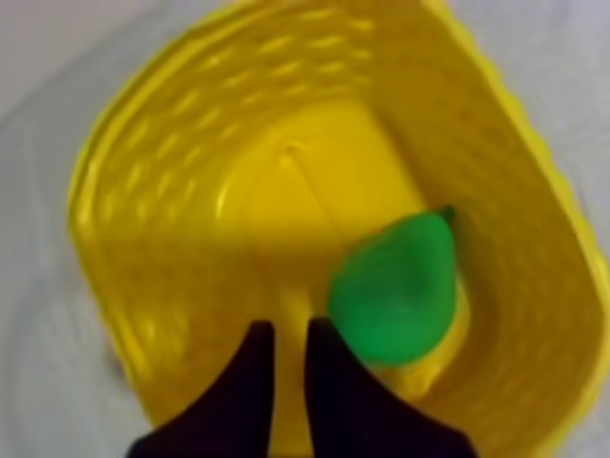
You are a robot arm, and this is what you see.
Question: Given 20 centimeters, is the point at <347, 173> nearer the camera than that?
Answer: no

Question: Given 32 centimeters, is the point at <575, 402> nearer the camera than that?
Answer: yes

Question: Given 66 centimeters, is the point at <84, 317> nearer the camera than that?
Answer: yes

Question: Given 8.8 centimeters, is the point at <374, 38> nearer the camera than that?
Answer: no

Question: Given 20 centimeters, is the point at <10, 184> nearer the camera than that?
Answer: no

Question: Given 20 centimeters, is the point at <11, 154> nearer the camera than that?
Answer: no

